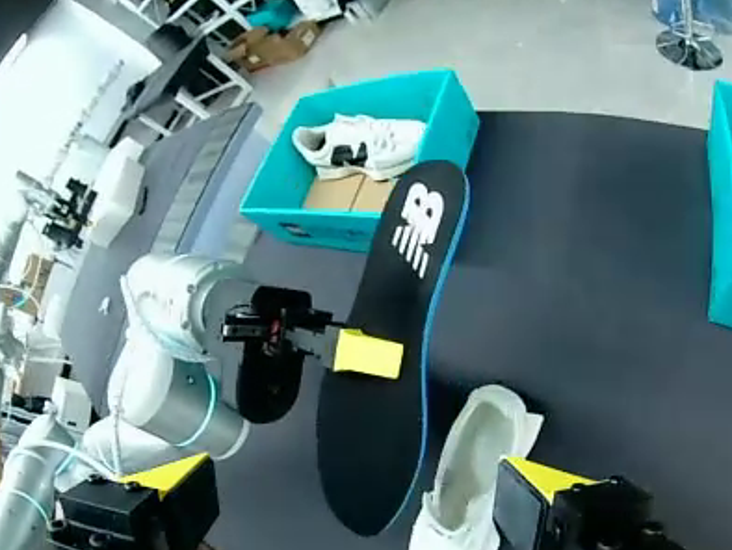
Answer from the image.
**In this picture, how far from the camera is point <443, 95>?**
2 feet, roughly.

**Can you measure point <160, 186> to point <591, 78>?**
Approximately 7 feet.

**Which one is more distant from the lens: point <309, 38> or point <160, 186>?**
Looks like point <309, 38>.

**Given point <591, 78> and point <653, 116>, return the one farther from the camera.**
That's point <591, 78>.

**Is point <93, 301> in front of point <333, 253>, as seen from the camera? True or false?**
False

